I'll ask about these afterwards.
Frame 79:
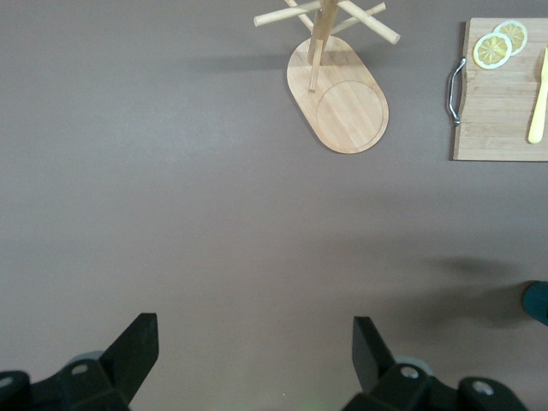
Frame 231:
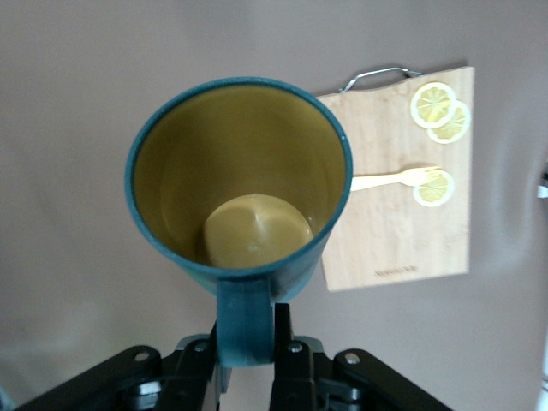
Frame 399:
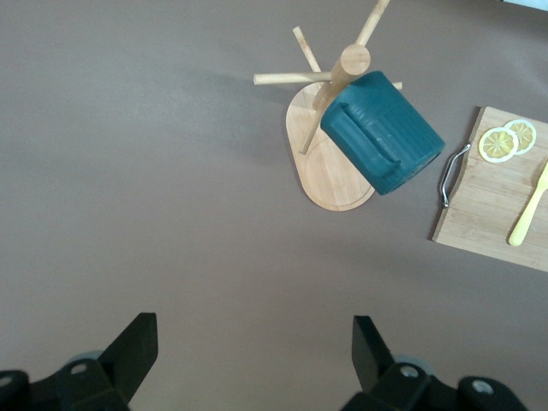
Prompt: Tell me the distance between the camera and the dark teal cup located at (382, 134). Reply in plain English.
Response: The camera is separated from the dark teal cup located at (382, 134) by 29cm.

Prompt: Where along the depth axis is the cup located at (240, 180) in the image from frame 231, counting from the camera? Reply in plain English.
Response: The estimated depth of the cup located at (240, 180) in the image from frame 231 from the camera is 19cm.

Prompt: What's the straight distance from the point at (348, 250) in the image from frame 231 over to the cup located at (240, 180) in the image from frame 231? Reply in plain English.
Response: The distance separating the point at (348, 250) in the image from frame 231 and the cup located at (240, 180) in the image from frame 231 is roughly 40cm.

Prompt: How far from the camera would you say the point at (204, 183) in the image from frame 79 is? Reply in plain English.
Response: The point at (204, 183) in the image from frame 79 appears at a camera distance of 63cm.

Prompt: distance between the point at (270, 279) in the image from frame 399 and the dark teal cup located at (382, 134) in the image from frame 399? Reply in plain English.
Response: The distance separating the point at (270, 279) in the image from frame 399 and the dark teal cup located at (382, 134) in the image from frame 399 is roughly 39cm.

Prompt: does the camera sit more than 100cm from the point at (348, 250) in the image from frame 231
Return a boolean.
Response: False

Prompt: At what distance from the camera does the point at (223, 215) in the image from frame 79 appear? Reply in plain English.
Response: The camera is separated from the point at (223, 215) in the image from frame 79 by 64cm.

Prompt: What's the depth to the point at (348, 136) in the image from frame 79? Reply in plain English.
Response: In camera coordinates, the point at (348, 136) in the image from frame 79 has a depth of 60cm.

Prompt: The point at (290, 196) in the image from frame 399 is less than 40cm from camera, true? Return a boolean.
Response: False

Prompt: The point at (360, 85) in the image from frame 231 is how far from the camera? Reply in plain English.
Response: As far as I can tell, the point at (360, 85) in the image from frame 231 is 45cm from the camera.

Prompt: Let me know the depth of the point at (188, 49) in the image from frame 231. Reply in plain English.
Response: The point at (188, 49) in the image from frame 231 sits 45cm from the camera.

